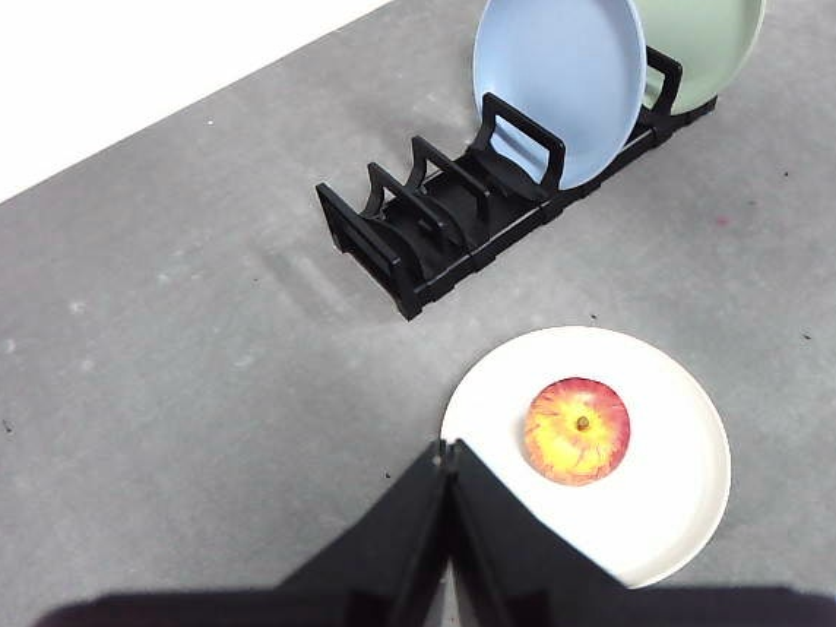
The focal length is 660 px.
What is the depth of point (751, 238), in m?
0.593
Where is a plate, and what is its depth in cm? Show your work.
Location: (643, 519)
Edge pixels: (498, 348), (713, 530)
Span in pixels = √((713 − 498)² + (530 − 348)²) = 282 px
Real span ≈ 20.4 cm
Distance = focal length × real span / span in pixels = 660 × 20.4 / 282 = 47.7 cm
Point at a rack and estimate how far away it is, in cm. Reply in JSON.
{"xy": [445, 224], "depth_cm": 54.1}
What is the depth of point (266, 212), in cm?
67.5
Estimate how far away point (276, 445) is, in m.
0.525
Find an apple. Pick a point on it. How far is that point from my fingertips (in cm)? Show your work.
Where the fingertips would meet: pixel (447, 461), depth ≈ 13.3 cm
Apple: pixel (578, 428), depth ≈ 46.2 cm
Forward = object depth − fingertip depth = 46.2 − 13.3 = 32.9 cm
Right of the fingertips ≈ 9.1 cm
Down from the fingertips ≈ 4.4 cm
Total distance = √(forward² + right² + down²) = √(32.9² + 9.1² + 4.4²) = 34.4 cm
